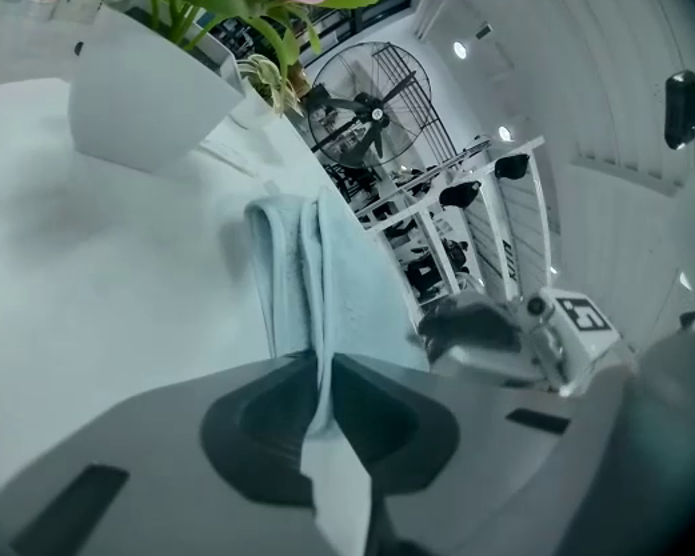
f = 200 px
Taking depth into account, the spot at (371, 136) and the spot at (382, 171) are 133.5 cm apart.
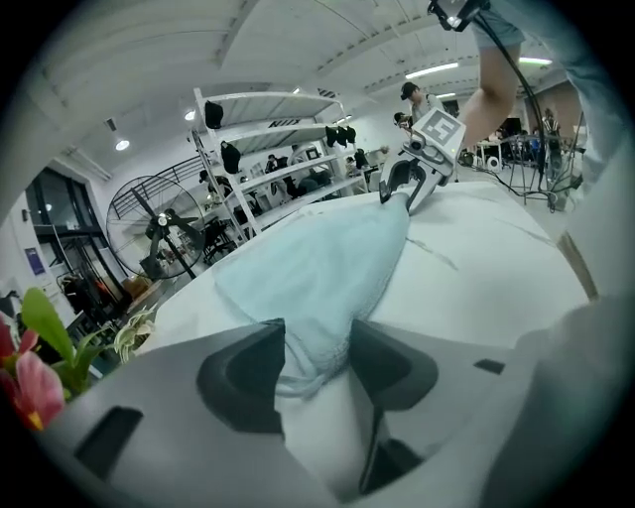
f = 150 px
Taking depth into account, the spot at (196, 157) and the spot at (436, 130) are 762.4 cm apart.
